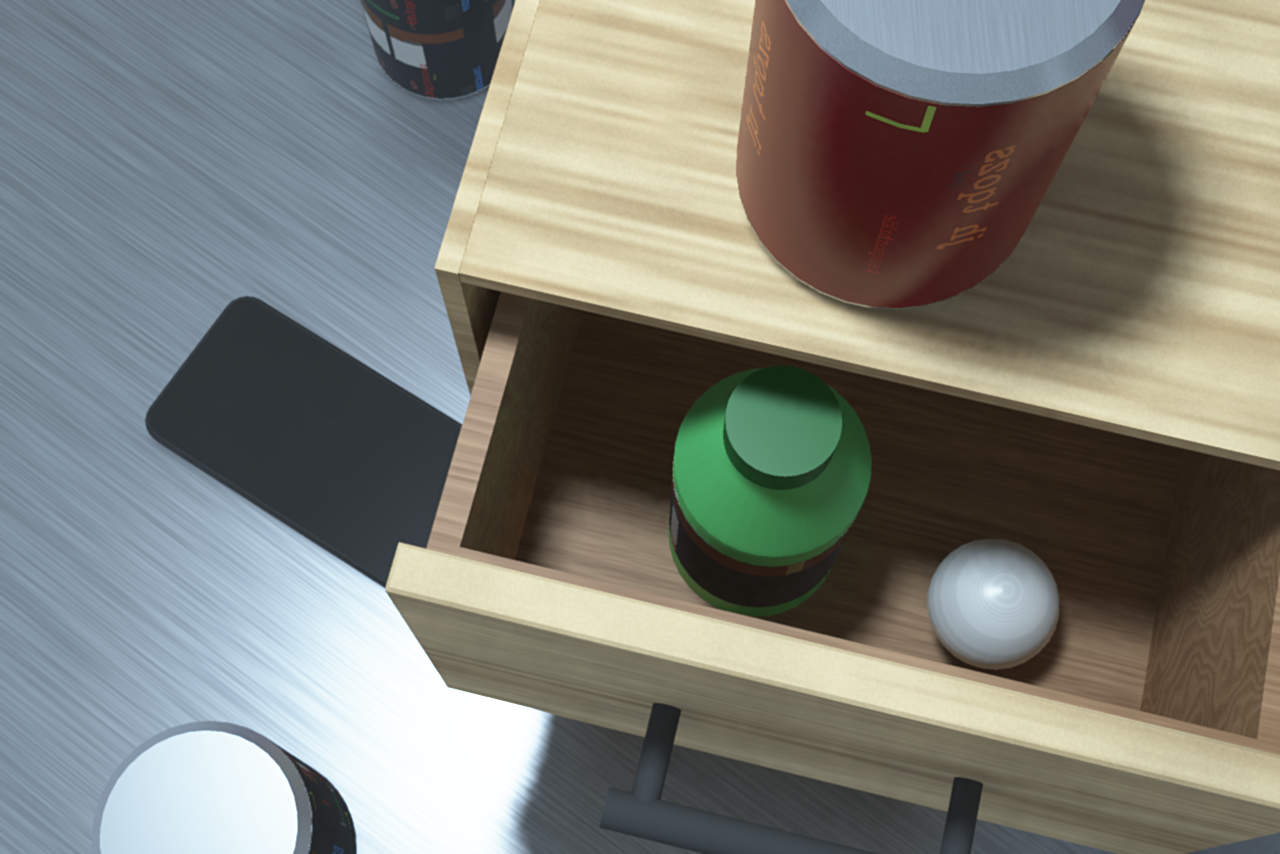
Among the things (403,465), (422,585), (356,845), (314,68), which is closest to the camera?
(422,585)

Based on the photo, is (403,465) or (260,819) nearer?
(260,819)

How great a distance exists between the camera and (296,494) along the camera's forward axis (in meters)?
0.72

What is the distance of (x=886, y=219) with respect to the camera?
367mm

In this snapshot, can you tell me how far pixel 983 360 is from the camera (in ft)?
1.36

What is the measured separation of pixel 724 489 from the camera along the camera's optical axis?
0.46 m

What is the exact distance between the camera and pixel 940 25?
1.039ft

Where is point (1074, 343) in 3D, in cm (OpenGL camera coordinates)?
(10.5, 2.0, -41.5)

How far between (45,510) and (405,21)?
0.836 feet

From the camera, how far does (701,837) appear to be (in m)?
0.45

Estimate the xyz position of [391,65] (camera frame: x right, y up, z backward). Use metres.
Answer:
(-0.110, 0.161, -0.767)

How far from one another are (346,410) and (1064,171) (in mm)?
384

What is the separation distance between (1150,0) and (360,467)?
1.297ft

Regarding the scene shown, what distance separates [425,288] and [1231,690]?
415 mm

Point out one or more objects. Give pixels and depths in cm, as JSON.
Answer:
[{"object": "bottle", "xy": [765, 489], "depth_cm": 45.4}]

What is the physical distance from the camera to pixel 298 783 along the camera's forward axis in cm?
58.7

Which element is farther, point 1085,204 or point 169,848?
point 169,848

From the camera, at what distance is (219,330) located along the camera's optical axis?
0.74 metres
